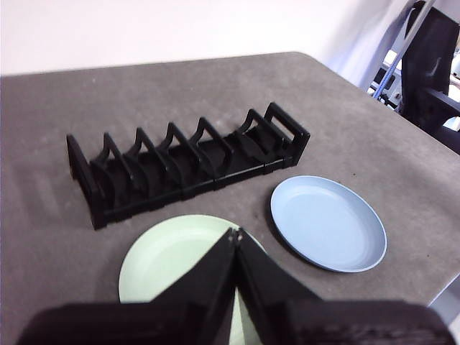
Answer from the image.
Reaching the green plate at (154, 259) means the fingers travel 10.8cm to the left, 19.0cm down and 25.4cm forward.
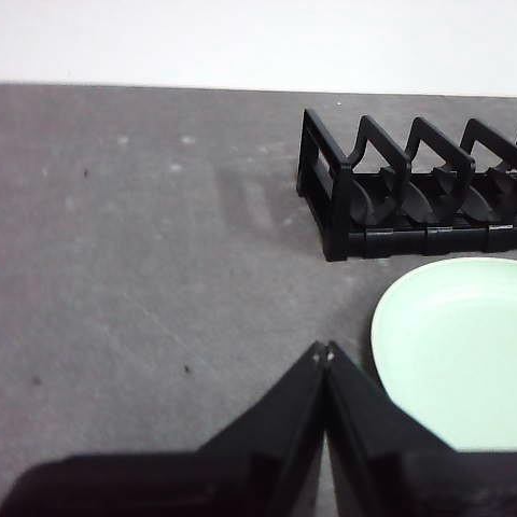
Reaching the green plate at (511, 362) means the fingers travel 11.2cm to the right, 9.0cm down and 14.0cm forward.
